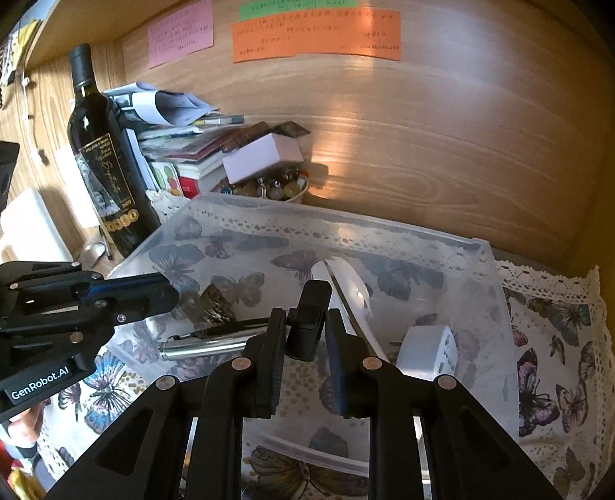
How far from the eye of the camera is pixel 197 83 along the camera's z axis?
273mm

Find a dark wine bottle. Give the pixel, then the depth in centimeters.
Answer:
(106,161), 18.5 centimeters

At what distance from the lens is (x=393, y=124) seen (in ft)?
0.790

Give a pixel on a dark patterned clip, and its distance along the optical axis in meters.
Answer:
(214,302), 0.183 meters

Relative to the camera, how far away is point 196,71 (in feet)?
0.855

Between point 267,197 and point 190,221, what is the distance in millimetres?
101

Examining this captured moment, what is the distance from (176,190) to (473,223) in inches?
14.94

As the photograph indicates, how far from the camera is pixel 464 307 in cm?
19.1

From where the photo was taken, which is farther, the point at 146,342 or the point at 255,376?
the point at 146,342

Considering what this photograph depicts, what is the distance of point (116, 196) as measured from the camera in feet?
0.690

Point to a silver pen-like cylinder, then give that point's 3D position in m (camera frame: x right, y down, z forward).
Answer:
(205,347), at (-0.075, 0.072, 0.160)

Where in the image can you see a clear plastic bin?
(505, 312)

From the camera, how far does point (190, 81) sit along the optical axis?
0.897 feet

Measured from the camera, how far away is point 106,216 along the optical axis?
216 millimetres

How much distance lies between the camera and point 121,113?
19.2 centimetres

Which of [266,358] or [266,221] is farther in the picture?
[266,221]

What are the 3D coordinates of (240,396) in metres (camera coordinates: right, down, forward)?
(-0.021, 0.045, 0.065)

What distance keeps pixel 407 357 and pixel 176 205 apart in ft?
0.958

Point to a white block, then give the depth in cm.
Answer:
(429, 347), 12.5 cm

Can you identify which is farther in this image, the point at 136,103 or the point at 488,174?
the point at 488,174

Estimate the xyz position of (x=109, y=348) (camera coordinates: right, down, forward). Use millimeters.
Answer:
(-184, 89, 159)

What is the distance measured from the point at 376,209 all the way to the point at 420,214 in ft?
0.199
